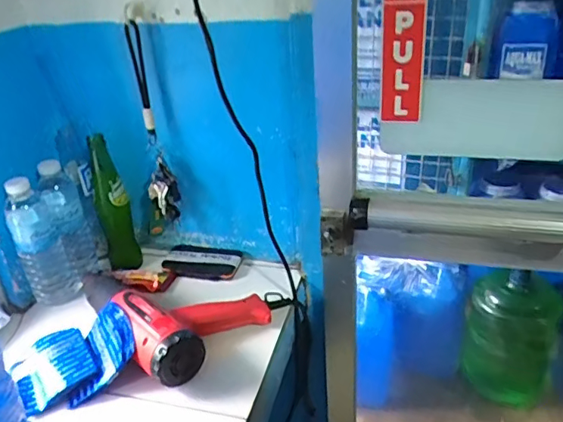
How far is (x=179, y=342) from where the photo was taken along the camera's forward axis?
0.623 meters

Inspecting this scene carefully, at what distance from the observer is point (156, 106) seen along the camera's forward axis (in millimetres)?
789

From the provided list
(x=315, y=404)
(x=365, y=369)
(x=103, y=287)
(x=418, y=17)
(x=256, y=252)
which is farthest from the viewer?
(x=365, y=369)

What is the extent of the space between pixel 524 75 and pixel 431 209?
3.416 feet

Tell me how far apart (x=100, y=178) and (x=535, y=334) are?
1352 mm

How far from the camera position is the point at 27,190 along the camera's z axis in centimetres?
73.9

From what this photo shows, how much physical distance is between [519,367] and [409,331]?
34.6 centimetres

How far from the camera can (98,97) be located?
0.795 m

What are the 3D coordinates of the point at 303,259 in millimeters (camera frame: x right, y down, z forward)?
(35, 79, 844)

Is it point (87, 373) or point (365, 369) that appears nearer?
point (87, 373)

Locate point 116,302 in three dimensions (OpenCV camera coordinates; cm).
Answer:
(-21.9, 12.2, 69.2)

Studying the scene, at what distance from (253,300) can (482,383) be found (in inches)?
46.97

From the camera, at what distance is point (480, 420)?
62.68 inches

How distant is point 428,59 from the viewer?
1502 millimetres

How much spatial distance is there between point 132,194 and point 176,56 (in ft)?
0.832

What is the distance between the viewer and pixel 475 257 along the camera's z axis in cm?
70.4

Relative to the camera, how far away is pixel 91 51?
2.475 feet

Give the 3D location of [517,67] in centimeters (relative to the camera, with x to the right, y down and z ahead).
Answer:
(66.7, -40.6, 146.7)

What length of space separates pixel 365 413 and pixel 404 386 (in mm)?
153

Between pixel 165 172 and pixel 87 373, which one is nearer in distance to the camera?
pixel 87 373

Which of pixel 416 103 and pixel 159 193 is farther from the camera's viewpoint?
pixel 159 193

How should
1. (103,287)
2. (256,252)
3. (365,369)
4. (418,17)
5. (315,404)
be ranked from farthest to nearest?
(365,369)
(315,404)
(256,252)
(103,287)
(418,17)

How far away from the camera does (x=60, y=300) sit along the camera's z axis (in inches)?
32.33
